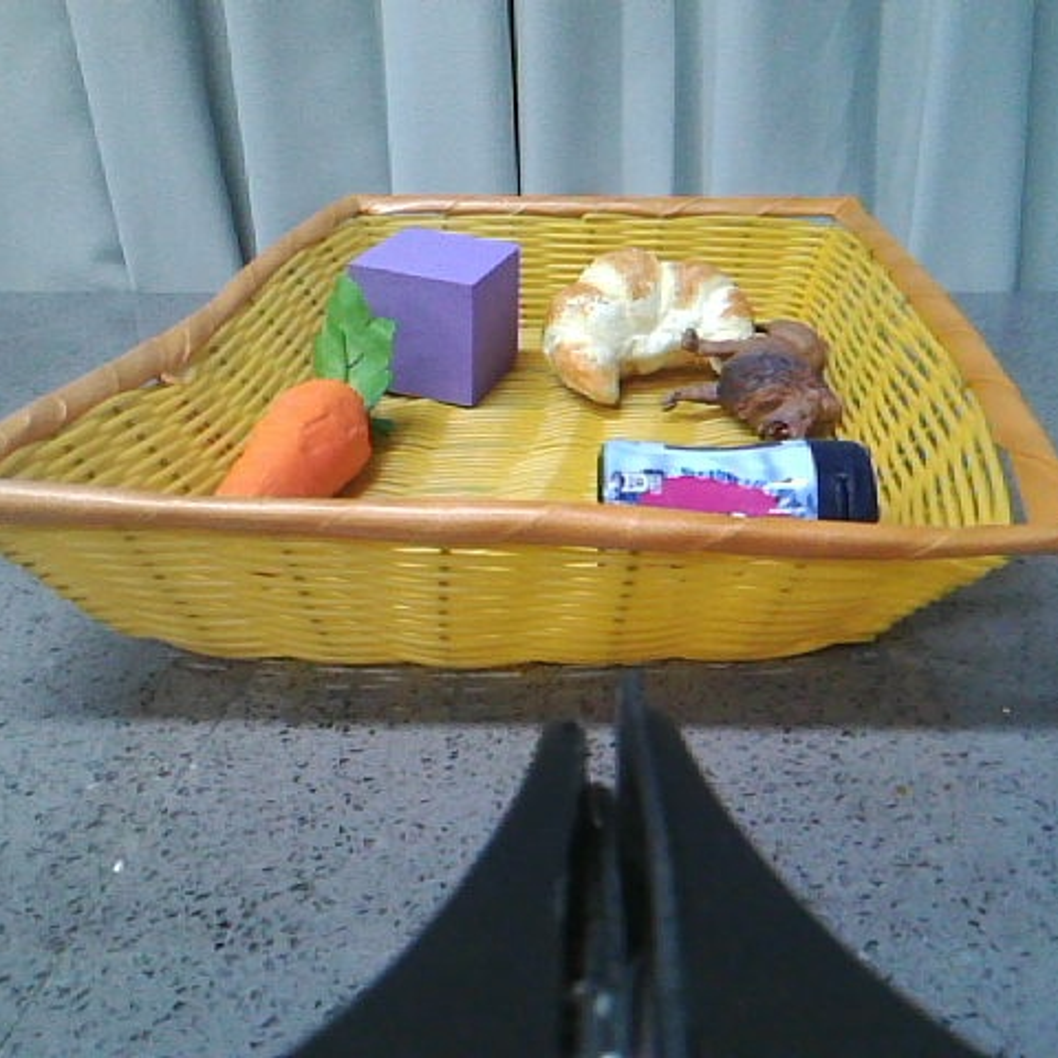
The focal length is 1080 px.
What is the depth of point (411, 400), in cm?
50.4
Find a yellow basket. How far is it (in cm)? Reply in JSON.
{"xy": [490, 574], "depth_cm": 26.2}
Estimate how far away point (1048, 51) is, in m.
0.681
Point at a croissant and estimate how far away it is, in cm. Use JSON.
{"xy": [642, 316], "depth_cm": 49.7}
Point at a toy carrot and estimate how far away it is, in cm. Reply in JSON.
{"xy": [305, 433], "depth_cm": 38.3}
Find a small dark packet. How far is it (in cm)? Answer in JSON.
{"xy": [741, 477], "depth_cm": 30.7}
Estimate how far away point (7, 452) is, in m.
0.301
